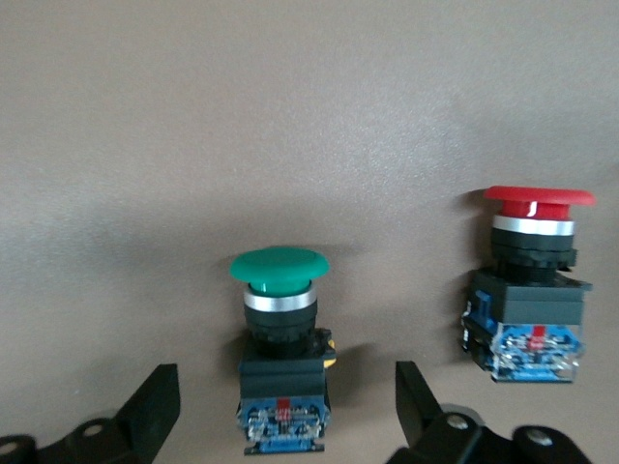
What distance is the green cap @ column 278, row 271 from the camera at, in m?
~0.138 m.

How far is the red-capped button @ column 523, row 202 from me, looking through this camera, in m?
~0.144 m.

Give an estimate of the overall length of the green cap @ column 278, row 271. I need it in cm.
~3.7 cm.

